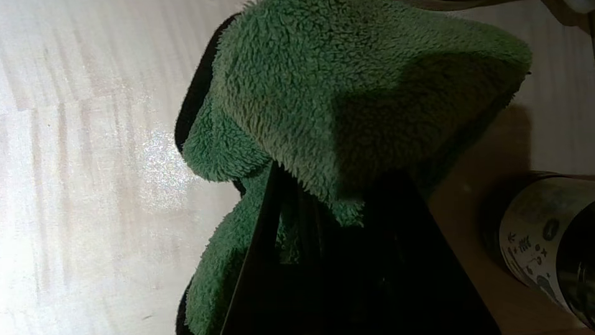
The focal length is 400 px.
Is the separation between the spot at pixel (117, 80) and the camera under 20 centimetres?
a. No b. Yes
Answer:
a
distance from camera to the spot at pixel (525, 247)?
a. 5.4 centimetres b. 18.7 centimetres c. 10.1 centimetres
Answer:
b
What's the depth to the spot at pixel (139, 19)?
a. 26.1 centimetres b. 14.5 centimetres
Answer:
a
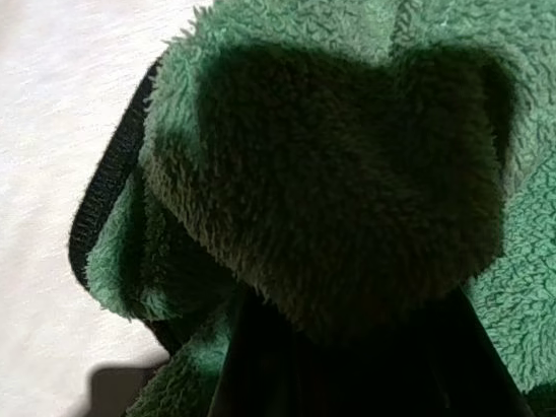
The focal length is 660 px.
Is the separation between the spot at pixel (131, 262) and the camera under 24 centimetres?
a. No b. Yes
Answer:
b
distance from camera to the spot at pixel (72, 364)?
a. 9.1 centimetres b. 14.9 centimetres c. 3.3 centimetres d. 5.5 centimetres
Answer:
b
What's the depth to the spot at pixel (114, 380)?
a. 54.0 centimetres b. 35.2 centimetres c. 14.9 centimetres d. 22.9 centimetres
Answer:
c
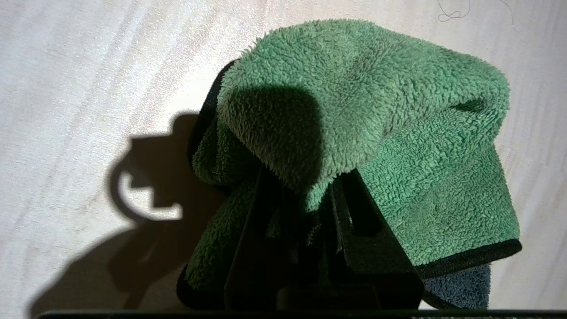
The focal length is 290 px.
Is the separation between the spot at pixel (25, 120) and the camera under 30 centimetres?
a. No b. Yes
Answer:
b
distance from camera to the spot at pixel (410, 169)?
a. 12.6 centimetres b. 5.9 centimetres
Answer:
a
What's the depth to the spot at pixel (33, 262)?
a. 12.7 centimetres b. 7.5 centimetres
Answer:
a
